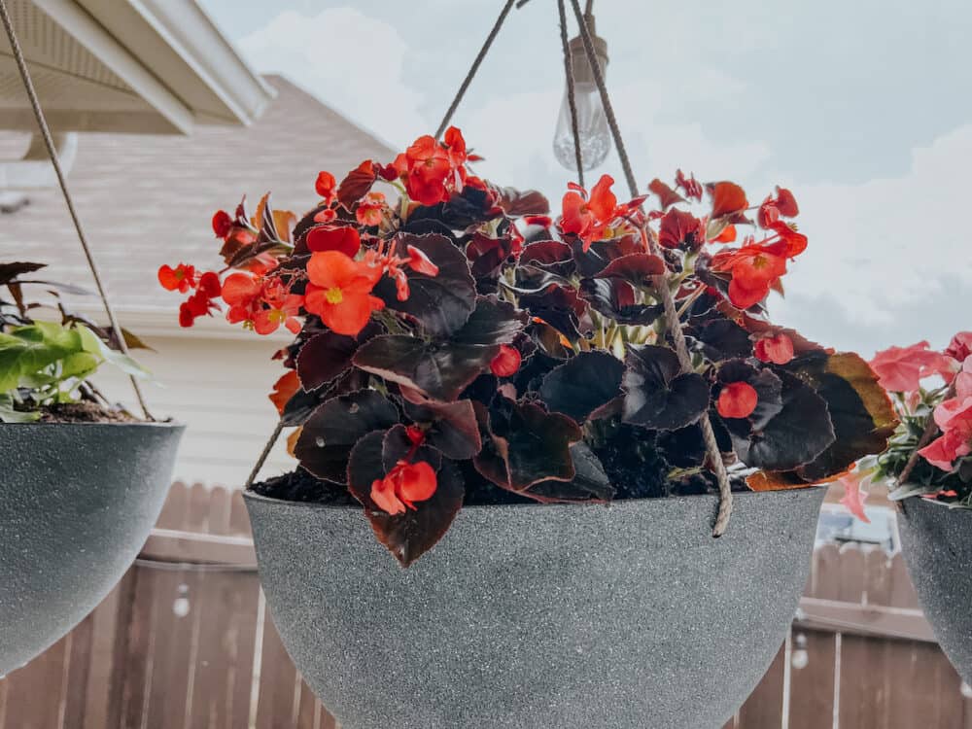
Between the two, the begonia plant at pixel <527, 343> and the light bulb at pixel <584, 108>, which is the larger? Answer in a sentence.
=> Judging true size, the larger of the begonia plant at pixel <527, 343> and the light bulb at pixel <584, 108> is the begonia plant.
